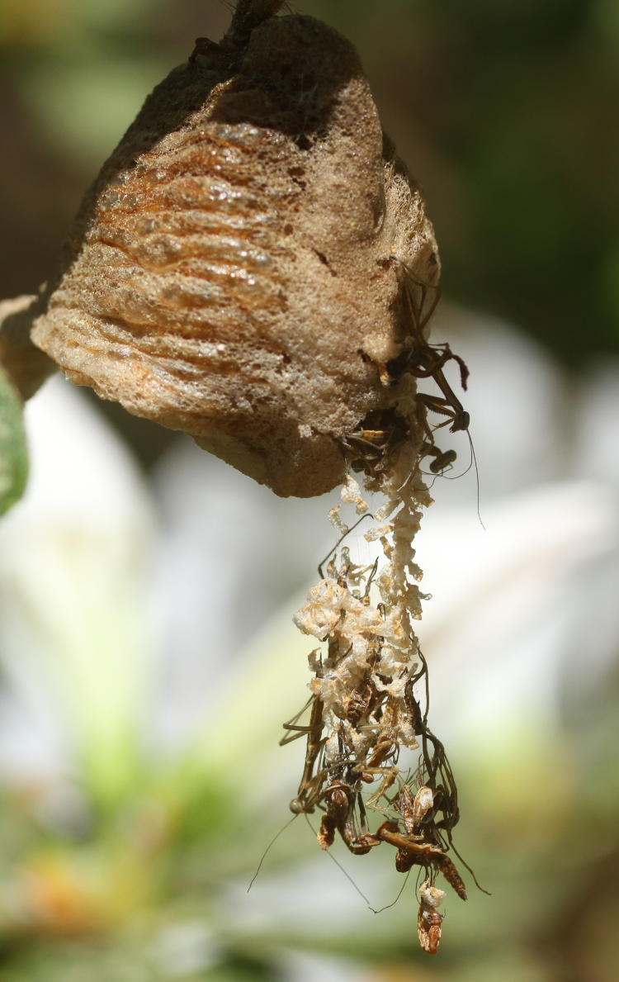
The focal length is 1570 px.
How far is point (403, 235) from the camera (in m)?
0.093
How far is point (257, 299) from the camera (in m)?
0.087
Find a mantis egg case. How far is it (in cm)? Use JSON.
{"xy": [248, 256], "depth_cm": 8.7}
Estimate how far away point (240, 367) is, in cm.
8.8
